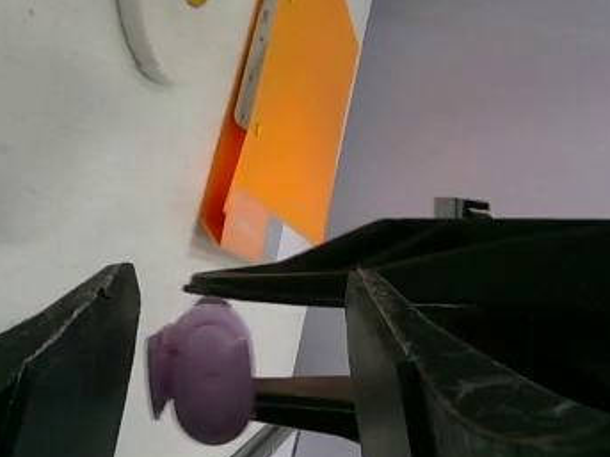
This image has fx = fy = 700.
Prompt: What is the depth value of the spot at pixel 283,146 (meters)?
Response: 0.482 meters

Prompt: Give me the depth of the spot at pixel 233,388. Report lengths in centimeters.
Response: 14.9 centimeters

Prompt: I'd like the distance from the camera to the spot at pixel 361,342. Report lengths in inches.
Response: 4.6 inches

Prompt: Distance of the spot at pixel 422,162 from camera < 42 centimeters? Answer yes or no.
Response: no

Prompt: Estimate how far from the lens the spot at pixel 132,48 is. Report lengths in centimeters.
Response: 27.3 centimeters

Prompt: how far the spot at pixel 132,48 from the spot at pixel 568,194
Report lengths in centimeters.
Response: 60.4 centimeters

